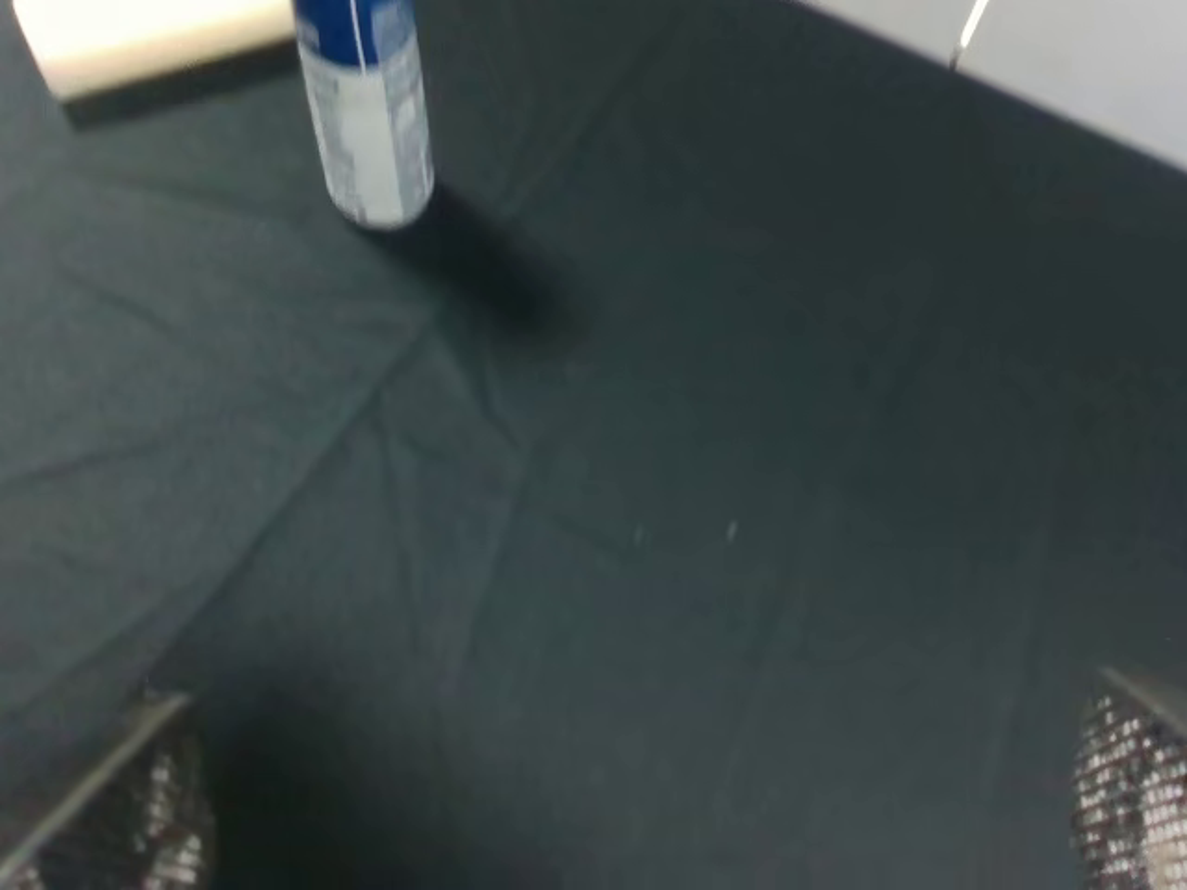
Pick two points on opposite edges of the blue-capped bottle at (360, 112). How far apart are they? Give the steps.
Physical size ≈ 5.1 cm
Edges: (313, 119), (425, 104)
Apparent size = sqrt((425 - 313)^2 + (119 - 104)^2) = 113 px
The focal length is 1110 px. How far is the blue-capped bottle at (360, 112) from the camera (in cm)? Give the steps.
Distance from the camera = focal length * physical size / apparent size = 1110 * 5.1 / 113 = 50.1 cm
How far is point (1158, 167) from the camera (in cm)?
62.0
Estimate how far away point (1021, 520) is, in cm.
50.8
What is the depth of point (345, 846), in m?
0.418
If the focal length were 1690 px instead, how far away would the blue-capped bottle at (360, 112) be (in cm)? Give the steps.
Distance from the camera = focal length * physical size / apparent size = 1690 * 5.1 / 113 = 76.3 cm
